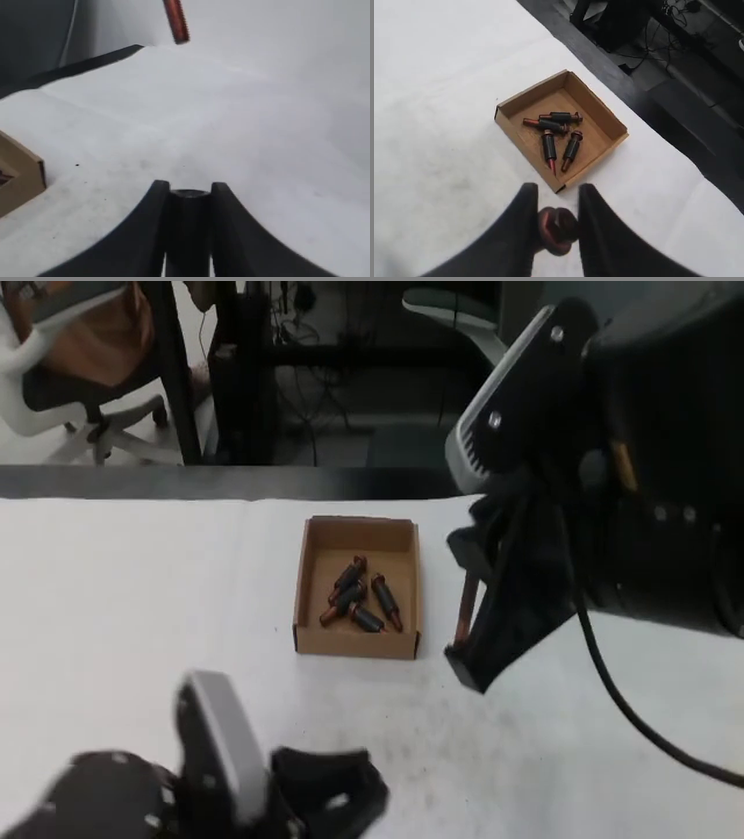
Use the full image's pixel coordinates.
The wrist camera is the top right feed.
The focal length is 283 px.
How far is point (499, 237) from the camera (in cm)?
7.6
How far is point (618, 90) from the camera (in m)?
0.573
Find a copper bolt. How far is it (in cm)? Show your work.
Position in the image: (556, 230)
Endpoints: (538, 231), (579, 231)
Size in the image = 579 − 538 = 41 px
Real size ≈ 1.5 cm
Depth = focal length × real size / size in the image = 283 × 1.5 / 41 = 10.4 cm
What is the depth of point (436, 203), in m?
0.355
